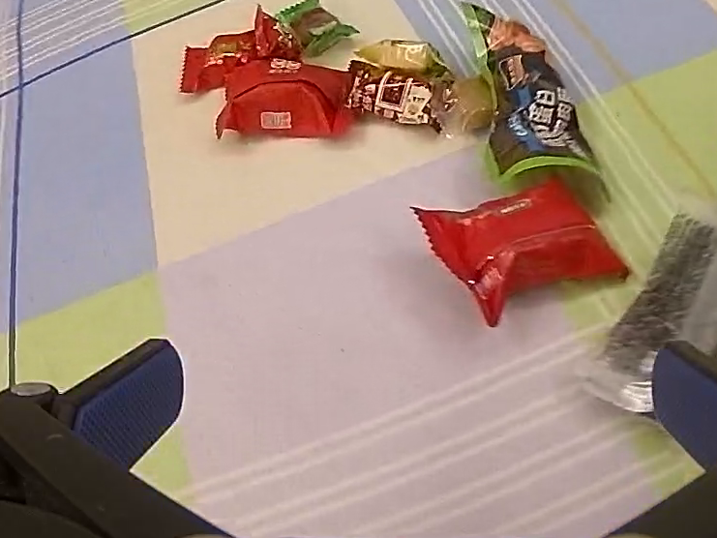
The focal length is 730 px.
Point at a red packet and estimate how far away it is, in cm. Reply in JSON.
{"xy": [504, 246], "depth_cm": 24.3}
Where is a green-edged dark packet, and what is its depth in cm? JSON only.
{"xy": [536, 133], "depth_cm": 28.2}
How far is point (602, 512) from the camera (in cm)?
20.8
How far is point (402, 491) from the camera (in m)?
0.22
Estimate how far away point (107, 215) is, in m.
0.32
